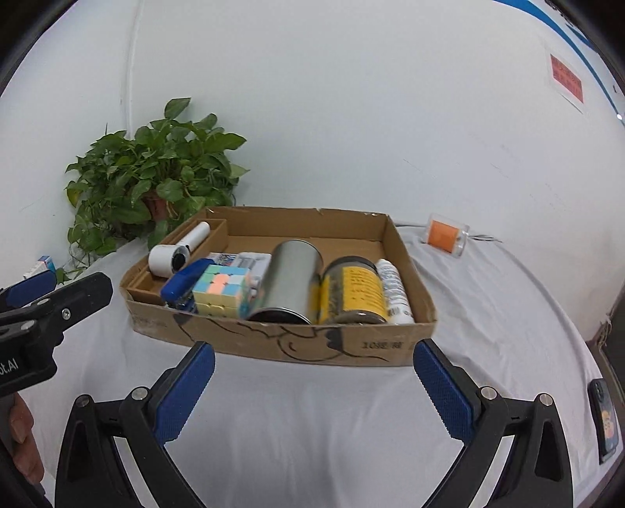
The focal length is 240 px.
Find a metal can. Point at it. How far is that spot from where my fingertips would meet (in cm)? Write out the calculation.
Where the fingertips would meet: pixel (314, 337), depth ≈ 12.9 cm
Metal can: pixel (287, 297), depth ≈ 30.7 cm
Ahead = object depth - fingertip depth = 30.7 - 12.9 = 17.8 cm
Right of the fingertips ≈ -3.3 cm
Down from the fingertips ≈ -0.4 cm
Total distance = sqrt(ahead^2 + right^2 + down^2) = sqrt(17.8^2 + (-3.3)^2 + (-0.4)^2) = 18.1 cm
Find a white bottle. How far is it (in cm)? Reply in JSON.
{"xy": [398, 307], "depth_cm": 31.9}
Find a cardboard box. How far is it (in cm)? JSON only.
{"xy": [339, 233], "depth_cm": 60.0}
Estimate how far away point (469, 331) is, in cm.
35.9
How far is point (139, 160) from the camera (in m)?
0.46
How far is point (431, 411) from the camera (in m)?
0.25
